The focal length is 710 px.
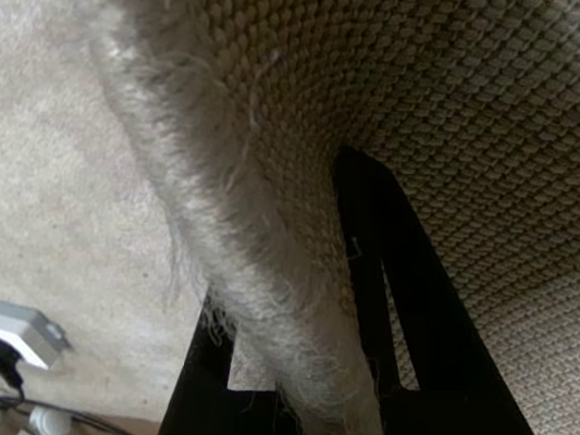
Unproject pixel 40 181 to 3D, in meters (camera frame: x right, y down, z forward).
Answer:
(-0.159, -0.023, 0.440)

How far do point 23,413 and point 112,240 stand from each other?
520mm

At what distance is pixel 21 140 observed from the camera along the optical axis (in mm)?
414

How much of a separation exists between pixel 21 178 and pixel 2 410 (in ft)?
1.834

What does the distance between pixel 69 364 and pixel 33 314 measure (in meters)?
0.092

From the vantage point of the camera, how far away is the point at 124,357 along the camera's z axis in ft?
1.982

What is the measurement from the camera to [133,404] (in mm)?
694

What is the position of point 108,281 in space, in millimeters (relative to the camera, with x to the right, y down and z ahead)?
(-133, 47, 506)

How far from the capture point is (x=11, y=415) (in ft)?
2.930

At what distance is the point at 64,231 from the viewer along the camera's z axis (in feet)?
1.563

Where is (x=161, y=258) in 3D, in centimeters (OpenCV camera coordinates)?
(-8.3, 2.6, 44.5)

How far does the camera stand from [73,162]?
407mm

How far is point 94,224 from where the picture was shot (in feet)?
1.480

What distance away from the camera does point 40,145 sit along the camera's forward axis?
0.409 metres

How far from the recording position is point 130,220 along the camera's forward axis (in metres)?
0.428
